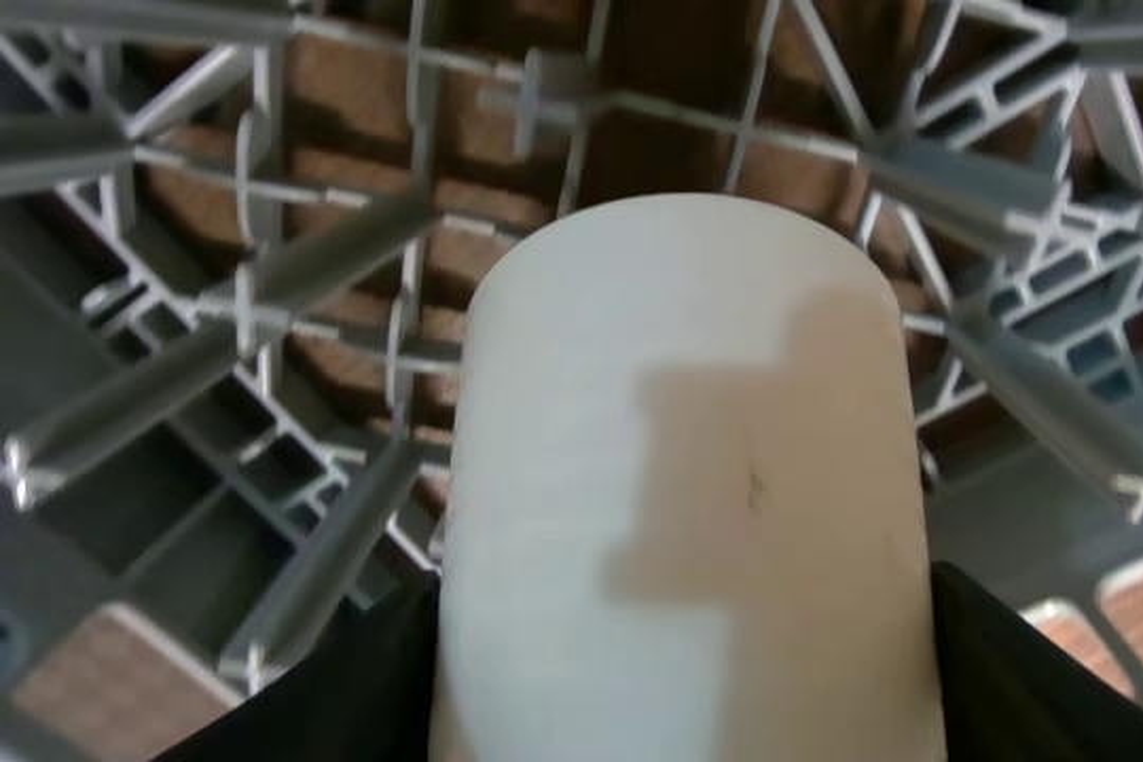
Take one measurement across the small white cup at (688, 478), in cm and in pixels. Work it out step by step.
Actual size ~ 5.7 cm
Opposite edges: (451, 478), (917, 478)
Size in the image = 917 - 451 = 466 px
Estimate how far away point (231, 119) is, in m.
0.167
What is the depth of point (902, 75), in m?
0.167
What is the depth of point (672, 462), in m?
0.071
